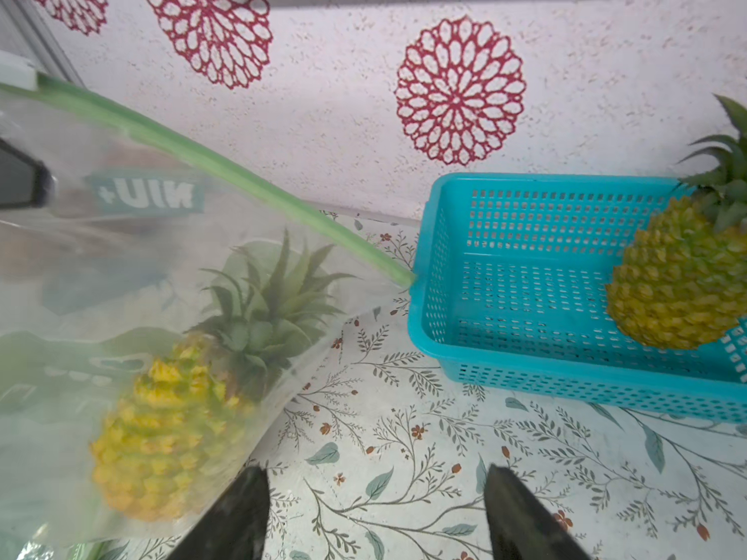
Question: If you covered the half of the photo that does show the pineapple at x=701, y=265, which half would stay visible, left or right?
(A) left
(B) right
Answer: (A) left

Question: If the gripper is at the image centre, which way, left or right, must it move in the image to reach the basket at x=524, y=242?
(A) left
(B) right
Answer: (B) right

